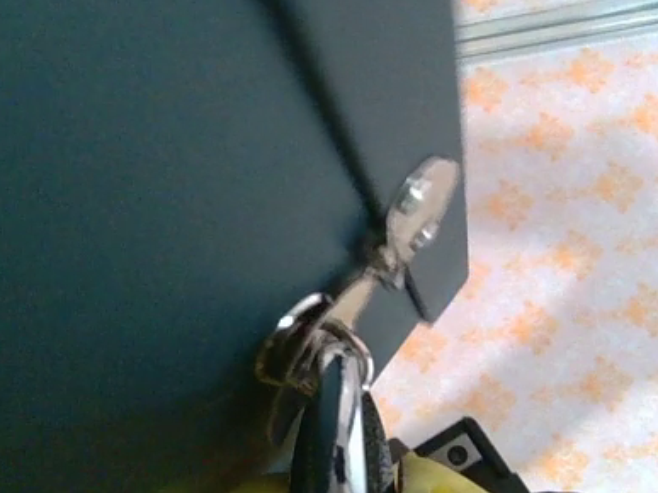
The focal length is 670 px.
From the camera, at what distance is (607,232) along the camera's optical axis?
2.397 feet

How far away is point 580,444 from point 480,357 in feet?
0.443

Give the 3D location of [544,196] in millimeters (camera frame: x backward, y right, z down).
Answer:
(-748, 243, -56)

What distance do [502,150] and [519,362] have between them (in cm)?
24.2

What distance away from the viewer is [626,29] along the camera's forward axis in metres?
0.772

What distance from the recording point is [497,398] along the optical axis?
2.301 ft

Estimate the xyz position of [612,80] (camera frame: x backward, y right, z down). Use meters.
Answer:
(-0.769, 0.328, -0.191)

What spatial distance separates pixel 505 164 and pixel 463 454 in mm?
607

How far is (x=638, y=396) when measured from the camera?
68.6 centimetres

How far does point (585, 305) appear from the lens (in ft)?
2.345

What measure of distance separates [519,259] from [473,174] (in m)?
0.110

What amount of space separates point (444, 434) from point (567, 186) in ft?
1.975

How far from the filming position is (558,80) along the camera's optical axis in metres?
0.776

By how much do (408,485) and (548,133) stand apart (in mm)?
738

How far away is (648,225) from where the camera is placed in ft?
2.385

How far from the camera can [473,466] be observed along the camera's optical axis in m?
0.196

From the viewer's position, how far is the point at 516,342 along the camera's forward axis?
713 millimetres

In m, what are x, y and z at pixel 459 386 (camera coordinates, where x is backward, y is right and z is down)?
(-0.708, 0.140, 0.150)
